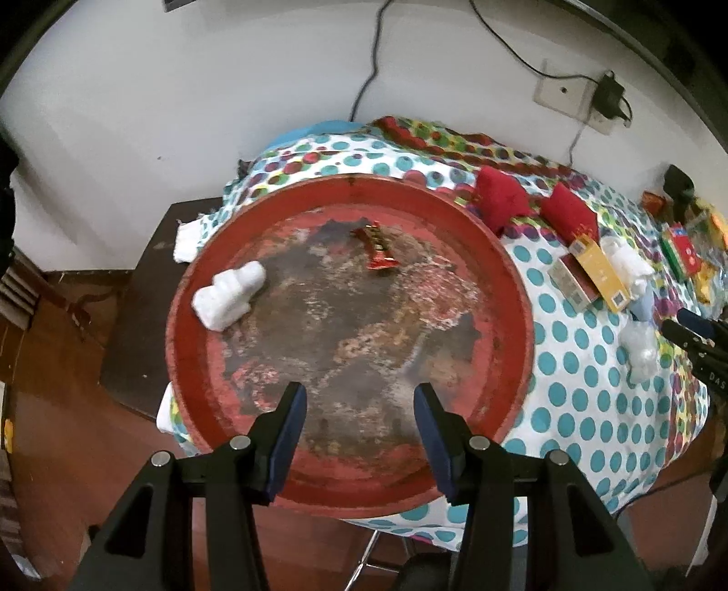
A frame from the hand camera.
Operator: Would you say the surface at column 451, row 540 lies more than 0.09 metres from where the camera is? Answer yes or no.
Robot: Yes
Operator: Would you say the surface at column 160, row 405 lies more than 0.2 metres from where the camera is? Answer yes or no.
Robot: Yes
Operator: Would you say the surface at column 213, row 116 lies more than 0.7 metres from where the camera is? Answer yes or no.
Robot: No
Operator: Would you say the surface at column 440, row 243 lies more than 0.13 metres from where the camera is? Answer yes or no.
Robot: Yes
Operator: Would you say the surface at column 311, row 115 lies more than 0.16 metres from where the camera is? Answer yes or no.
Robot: Yes
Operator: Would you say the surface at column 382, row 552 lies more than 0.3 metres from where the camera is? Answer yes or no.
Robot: Yes
